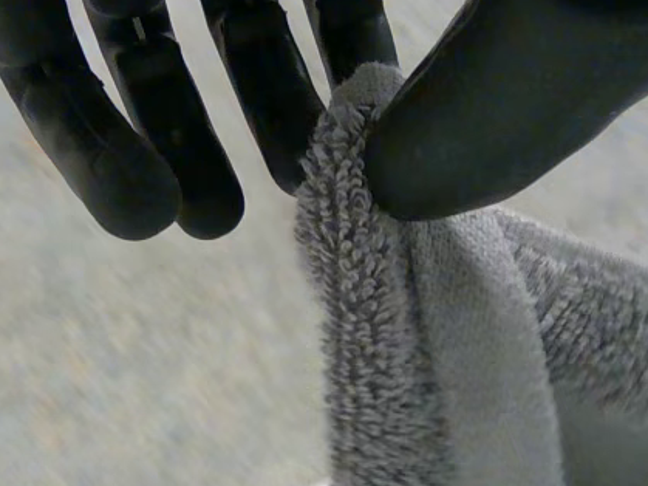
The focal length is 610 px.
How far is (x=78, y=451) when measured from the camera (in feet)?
1.779

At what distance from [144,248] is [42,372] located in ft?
0.477

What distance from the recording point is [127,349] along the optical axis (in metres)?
0.569

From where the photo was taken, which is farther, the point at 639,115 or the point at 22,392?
the point at 639,115

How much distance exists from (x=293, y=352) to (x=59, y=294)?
0.766 feet

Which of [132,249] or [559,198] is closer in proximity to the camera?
[132,249]

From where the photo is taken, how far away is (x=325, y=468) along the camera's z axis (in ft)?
2.036

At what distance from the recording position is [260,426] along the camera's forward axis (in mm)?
603

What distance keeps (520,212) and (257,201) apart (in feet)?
1.090

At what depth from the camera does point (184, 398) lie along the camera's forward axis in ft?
1.908

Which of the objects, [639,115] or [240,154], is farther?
[639,115]

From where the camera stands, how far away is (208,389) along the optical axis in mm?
590

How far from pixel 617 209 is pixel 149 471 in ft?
2.146

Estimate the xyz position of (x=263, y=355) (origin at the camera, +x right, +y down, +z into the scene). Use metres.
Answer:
(-0.061, 0.114, 0.614)

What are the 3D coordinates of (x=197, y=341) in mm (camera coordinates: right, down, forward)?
(-125, 97, 593)

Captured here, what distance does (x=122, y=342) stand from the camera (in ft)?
1.865

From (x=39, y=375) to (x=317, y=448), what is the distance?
279mm

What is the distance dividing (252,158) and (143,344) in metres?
0.219

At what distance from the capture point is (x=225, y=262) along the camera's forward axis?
61.3 centimetres

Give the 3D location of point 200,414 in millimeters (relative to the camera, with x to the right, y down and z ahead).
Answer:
(-120, 166, 584)

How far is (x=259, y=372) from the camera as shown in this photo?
0.610 m
